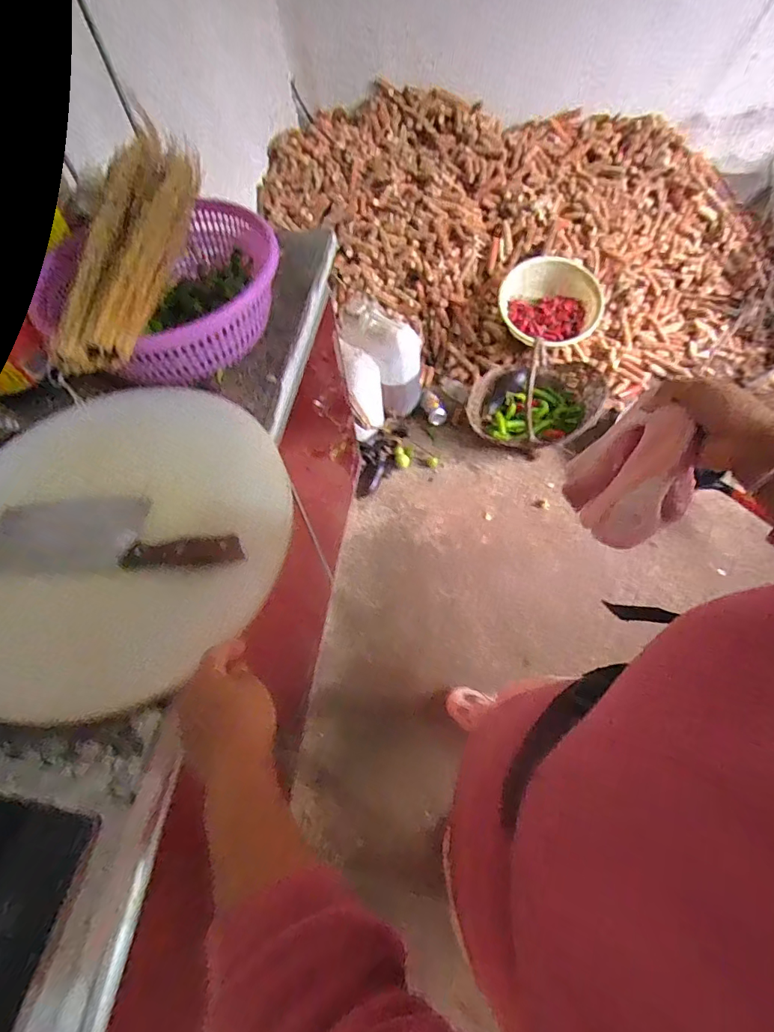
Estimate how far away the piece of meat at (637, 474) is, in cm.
42.5
